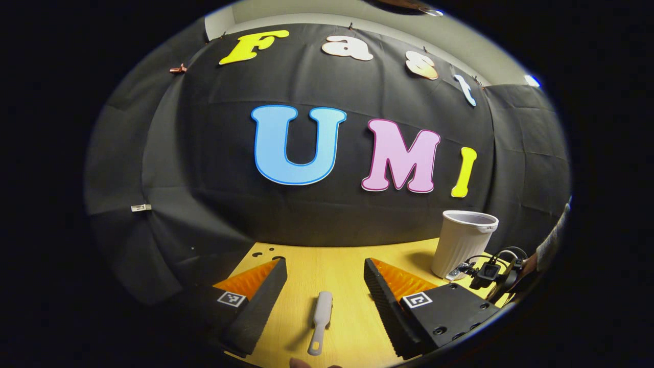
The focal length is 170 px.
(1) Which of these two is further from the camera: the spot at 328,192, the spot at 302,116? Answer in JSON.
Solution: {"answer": "spot at 328,192"}
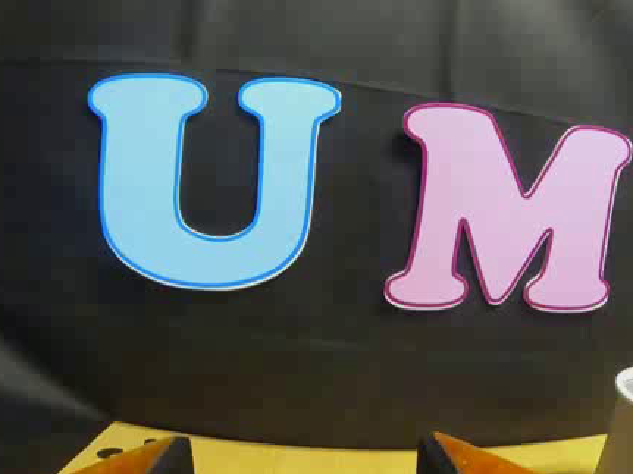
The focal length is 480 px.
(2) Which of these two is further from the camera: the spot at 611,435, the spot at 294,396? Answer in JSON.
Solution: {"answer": "spot at 294,396"}
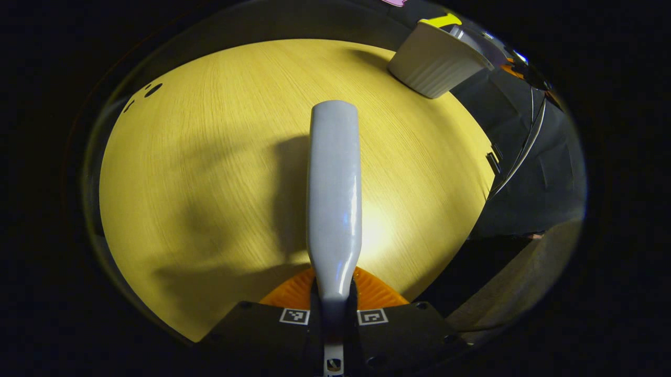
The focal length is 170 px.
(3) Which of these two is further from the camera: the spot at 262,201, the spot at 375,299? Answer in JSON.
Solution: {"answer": "spot at 262,201"}
